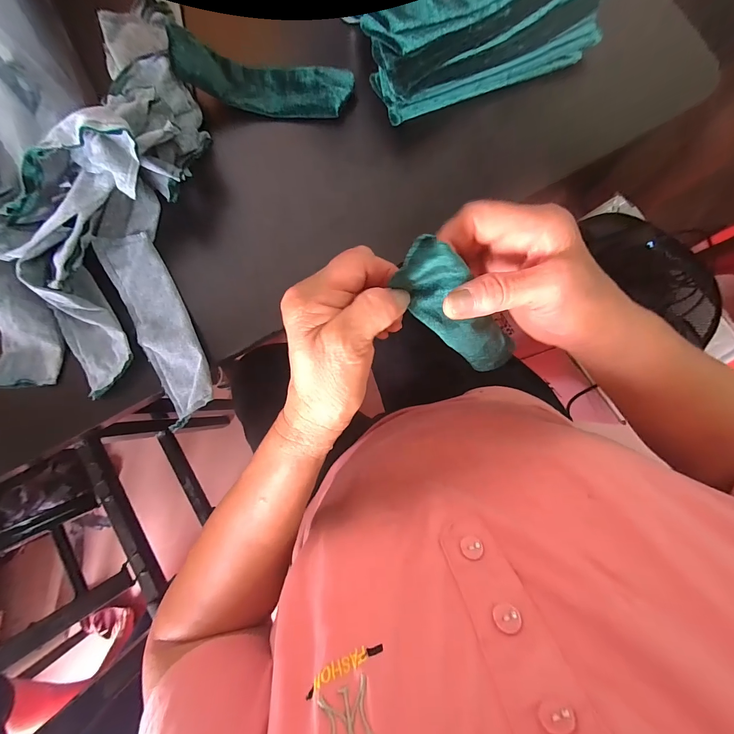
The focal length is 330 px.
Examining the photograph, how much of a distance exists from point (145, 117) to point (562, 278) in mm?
357

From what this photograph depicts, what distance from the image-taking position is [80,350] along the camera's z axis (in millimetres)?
301

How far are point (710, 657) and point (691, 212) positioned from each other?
1.335 metres

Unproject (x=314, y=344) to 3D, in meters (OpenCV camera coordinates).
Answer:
(-0.030, -0.013, 0.183)

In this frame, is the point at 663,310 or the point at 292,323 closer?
the point at 292,323

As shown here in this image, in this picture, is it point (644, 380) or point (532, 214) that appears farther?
point (644, 380)

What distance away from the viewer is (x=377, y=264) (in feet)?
0.668

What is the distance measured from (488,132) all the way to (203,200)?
0.302 metres

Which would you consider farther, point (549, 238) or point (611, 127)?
point (611, 127)

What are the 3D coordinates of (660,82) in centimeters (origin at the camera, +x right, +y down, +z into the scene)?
(25.1, -24.3, 28.1)

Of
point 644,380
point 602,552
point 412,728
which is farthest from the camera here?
point 644,380

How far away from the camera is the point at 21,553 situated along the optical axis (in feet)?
3.655

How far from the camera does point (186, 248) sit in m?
0.352

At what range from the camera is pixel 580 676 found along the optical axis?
13.2 cm

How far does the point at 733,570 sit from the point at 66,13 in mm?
706

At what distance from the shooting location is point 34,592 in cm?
114.3

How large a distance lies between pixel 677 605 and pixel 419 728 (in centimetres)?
12.0

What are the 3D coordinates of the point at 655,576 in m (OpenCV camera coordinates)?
(0.132, 0.096, 0.150)

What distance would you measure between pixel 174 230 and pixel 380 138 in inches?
8.99

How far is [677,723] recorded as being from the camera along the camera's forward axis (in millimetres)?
114

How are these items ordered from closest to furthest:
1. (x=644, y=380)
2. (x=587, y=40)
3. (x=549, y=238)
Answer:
(x=549, y=238) < (x=644, y=380) < (x=587, y=40)

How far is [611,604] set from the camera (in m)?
0.148

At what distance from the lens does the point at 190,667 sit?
0.704 feet
